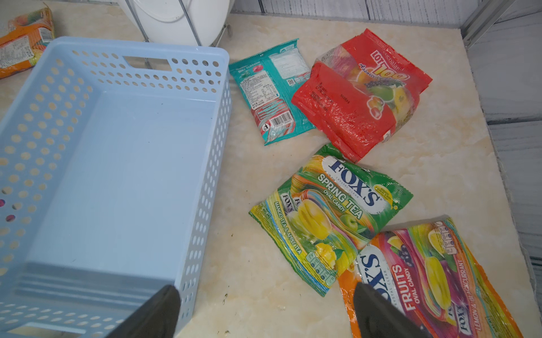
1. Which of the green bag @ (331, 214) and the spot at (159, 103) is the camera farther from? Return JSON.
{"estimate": "spot at (159, 103)"}
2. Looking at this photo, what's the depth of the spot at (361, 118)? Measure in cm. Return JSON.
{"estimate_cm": 24.4}
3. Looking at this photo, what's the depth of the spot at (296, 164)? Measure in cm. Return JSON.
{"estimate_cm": 28.6}
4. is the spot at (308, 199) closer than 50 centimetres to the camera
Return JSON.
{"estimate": true}
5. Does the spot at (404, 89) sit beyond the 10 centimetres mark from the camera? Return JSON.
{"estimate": true}
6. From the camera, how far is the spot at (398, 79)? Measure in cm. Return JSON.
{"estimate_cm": 26.8}
